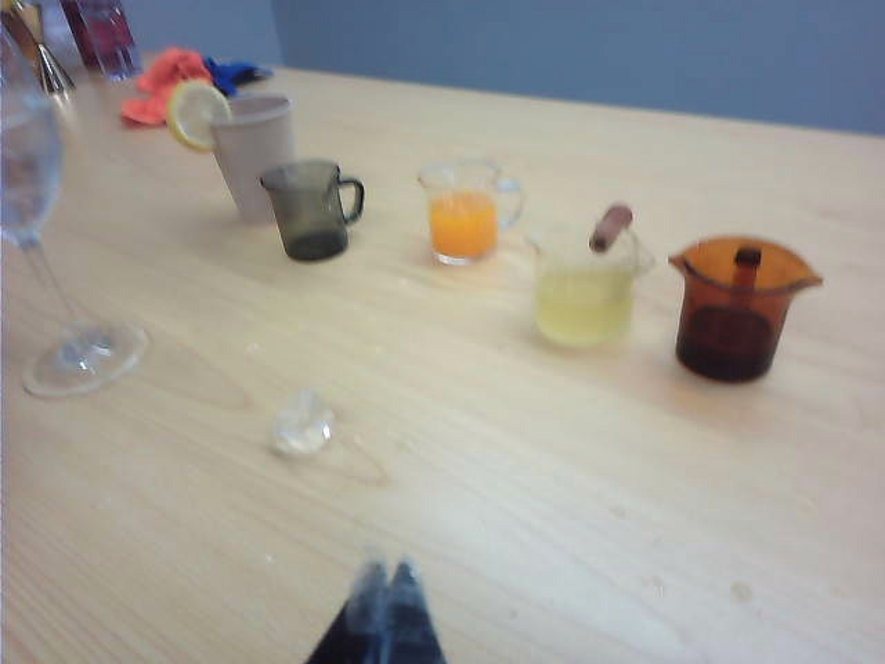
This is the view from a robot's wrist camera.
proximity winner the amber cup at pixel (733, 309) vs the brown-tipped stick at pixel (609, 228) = amber cup
